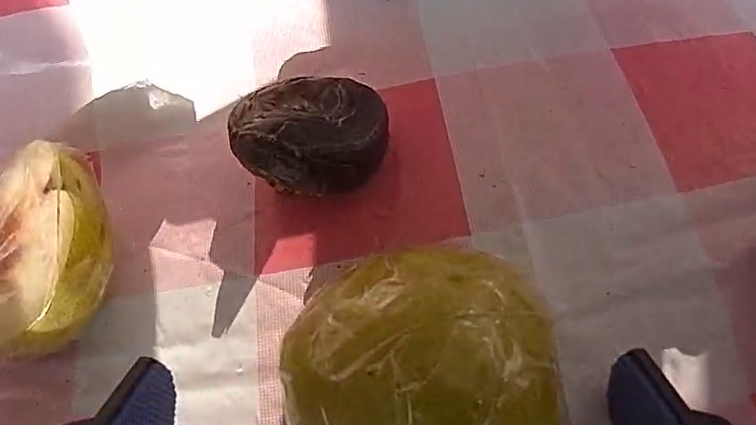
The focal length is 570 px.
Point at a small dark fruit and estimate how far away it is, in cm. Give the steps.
Location: (315, 137)
Opposite edges: (228, 136), (388, 136)
Size in the image = 388 - 228 = 160 px
Physical size ≈ 4.0 cm
Depth = focal length × physical size / size in the image = 570 × 4.0 / 160 = 14.2 cm
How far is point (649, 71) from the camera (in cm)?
15.9
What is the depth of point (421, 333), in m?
0.100
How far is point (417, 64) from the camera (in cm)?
17.5
